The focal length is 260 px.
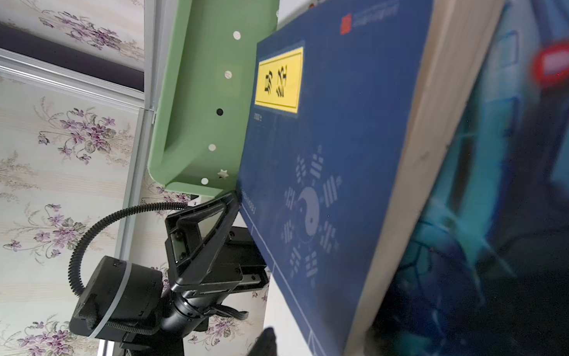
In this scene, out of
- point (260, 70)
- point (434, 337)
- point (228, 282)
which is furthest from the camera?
point (228, 282)

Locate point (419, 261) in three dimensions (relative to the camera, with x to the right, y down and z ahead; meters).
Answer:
(0.044, 0.025, 0.079)

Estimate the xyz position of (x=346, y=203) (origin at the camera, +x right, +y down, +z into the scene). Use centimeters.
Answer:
(2.3, 0.9, 9.4)

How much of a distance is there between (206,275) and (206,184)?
0.269 feet

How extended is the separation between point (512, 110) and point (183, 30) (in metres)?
0.212

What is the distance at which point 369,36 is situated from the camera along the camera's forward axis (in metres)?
0.090

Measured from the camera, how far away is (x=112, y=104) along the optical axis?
0.707m

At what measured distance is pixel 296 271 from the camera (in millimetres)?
127

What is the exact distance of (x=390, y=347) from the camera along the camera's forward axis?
2.89 inches

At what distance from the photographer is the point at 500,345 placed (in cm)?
5.6

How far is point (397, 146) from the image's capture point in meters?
0.073

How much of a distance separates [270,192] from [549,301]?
14.1cm

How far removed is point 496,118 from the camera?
0.064 metres

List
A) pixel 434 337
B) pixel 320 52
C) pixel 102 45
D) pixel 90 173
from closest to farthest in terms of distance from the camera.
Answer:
pixel 434 337, pixel 320 52, pixel 102 45, pixel 90 173

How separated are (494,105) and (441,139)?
0.015 m

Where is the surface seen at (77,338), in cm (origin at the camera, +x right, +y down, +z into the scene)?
(-48.2, 35.6, 66.7)

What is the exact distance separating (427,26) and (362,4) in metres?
0.037

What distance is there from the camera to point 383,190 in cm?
7.7

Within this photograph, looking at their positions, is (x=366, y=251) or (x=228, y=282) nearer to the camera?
(x=366, y=251)

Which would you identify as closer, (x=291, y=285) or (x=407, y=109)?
(x=407, y=109)

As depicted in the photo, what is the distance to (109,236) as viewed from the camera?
698mm

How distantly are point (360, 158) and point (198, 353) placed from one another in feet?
2.910

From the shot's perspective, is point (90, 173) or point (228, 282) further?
point (90, 173)
